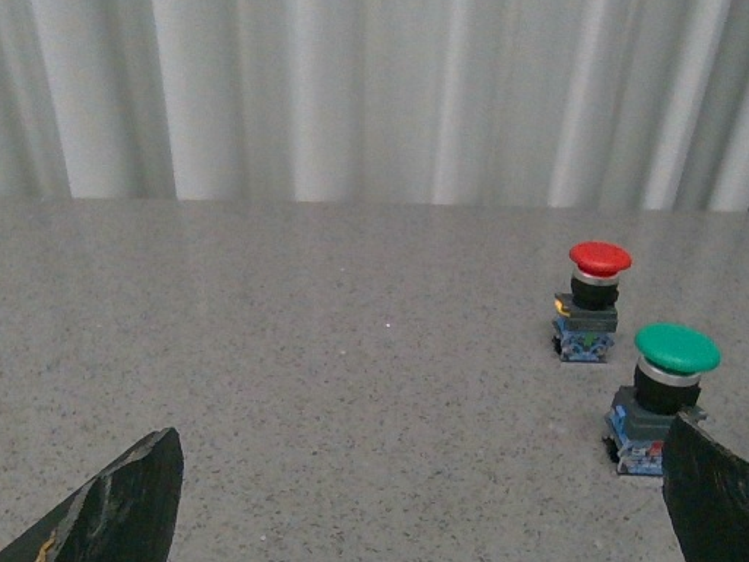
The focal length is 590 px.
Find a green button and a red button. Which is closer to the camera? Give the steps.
Green button: pixel (675, 348), depth ≈ 27.9 cm
Red button: pixel (597, 259), depth ≈ 36.1 cm
Compare the depths: 27.9 < 36.1
Answer: green button
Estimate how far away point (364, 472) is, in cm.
30.3
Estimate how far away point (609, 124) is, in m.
0.642
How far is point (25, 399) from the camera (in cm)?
35.2
